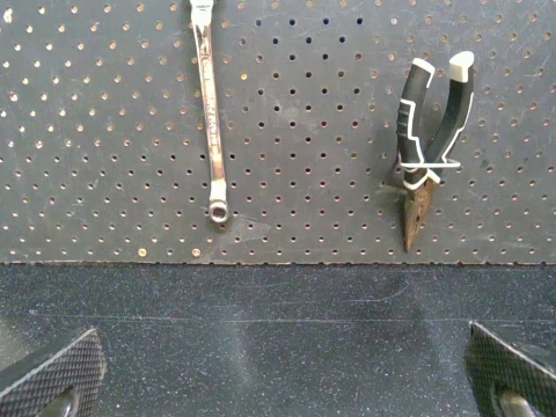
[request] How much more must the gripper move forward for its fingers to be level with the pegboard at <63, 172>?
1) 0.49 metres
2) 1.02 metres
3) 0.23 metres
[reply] 3
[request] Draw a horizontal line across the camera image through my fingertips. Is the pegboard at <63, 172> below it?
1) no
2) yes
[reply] 1
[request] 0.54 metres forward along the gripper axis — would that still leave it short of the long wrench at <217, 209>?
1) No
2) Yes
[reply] 1
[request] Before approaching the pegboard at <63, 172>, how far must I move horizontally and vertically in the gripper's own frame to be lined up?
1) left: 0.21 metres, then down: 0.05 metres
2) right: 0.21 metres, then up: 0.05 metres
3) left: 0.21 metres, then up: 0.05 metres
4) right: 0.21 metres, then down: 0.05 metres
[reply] 1
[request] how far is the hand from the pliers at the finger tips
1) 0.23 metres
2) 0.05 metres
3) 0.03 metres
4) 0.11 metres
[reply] 1
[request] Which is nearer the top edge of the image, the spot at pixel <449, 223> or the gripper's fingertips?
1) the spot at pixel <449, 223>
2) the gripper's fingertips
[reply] 1
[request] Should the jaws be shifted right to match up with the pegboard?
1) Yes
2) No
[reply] 2
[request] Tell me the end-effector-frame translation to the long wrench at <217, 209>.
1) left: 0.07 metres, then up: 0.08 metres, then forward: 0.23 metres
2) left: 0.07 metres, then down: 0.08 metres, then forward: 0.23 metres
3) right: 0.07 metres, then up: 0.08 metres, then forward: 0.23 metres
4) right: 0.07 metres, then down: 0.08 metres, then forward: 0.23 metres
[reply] 2
